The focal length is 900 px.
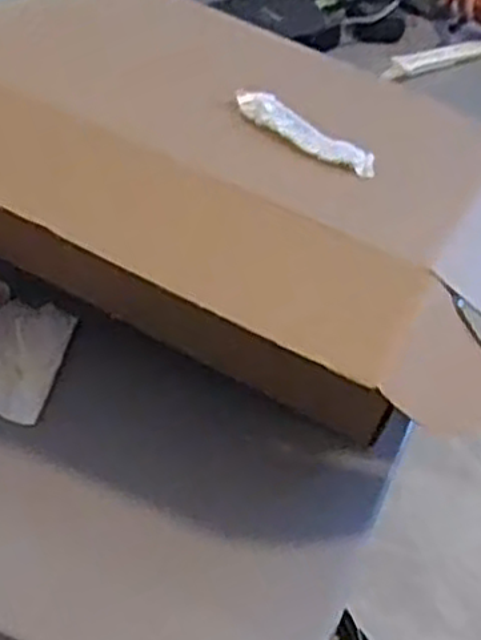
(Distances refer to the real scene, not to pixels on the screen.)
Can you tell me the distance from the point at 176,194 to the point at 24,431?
0.15 meters

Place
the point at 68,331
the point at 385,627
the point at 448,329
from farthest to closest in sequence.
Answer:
the point at 385,627, the point at 68,331, the point at 448,329

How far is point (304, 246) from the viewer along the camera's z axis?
1.469 ft

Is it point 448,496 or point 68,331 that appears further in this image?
point 448,496

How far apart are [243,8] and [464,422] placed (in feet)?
2.05

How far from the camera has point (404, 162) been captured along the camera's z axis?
0.57m

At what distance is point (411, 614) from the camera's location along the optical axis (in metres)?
0.78

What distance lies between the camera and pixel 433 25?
3.233 ft

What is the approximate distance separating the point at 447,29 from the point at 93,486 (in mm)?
698

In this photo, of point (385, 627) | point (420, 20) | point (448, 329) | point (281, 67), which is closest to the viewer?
point (448, 329)

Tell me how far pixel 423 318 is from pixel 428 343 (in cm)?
1.2

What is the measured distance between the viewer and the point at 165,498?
491 mm

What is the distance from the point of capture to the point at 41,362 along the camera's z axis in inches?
20.52

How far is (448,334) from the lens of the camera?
0.43 m

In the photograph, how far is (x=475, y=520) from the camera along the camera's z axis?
34.37 inches

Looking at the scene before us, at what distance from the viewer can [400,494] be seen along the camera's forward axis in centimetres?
88.1

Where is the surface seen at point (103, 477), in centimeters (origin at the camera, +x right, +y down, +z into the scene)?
(-7.5, 8.6, 48.7)

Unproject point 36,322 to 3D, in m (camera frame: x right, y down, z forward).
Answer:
(-0.123, 0.002, 0.544)

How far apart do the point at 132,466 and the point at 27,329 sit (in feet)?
0.36

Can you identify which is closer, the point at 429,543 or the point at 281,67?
the point at 281,67

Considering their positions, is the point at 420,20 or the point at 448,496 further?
the point at 420,20

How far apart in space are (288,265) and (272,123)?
0.348ft

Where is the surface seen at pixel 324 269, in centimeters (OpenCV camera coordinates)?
(4.1, -2.4, 44.4)
